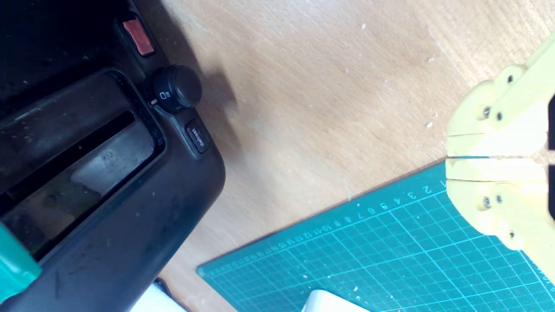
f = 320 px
[request] Suppose the round black knob gets flicked horizontally so it crosses the whole picture before leaving. Does it go right or left?
[reply] right
[request] If the round black knob were pushed to the right in the image, would it end up nearer the photo's centre?
[reply] yes
